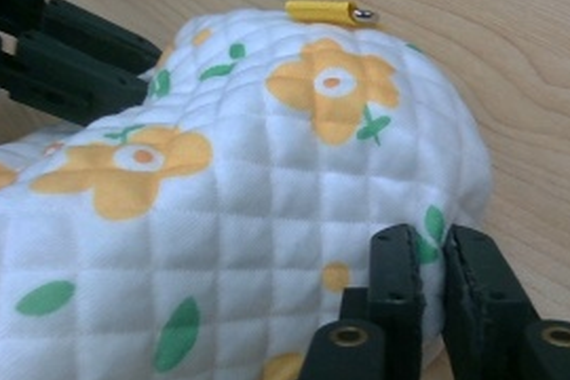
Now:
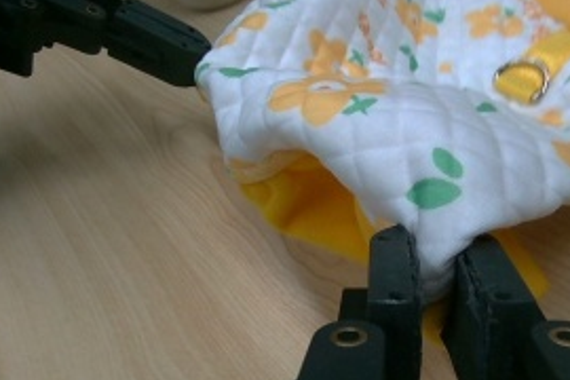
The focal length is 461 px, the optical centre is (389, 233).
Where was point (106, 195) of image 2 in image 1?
out of view
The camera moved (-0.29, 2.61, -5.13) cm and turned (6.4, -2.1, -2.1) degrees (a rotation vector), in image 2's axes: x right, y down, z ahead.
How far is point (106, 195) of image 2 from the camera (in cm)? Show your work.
Same point in image 1: out of view, so can't triangulate
Estimated depth: about 23.2 cm
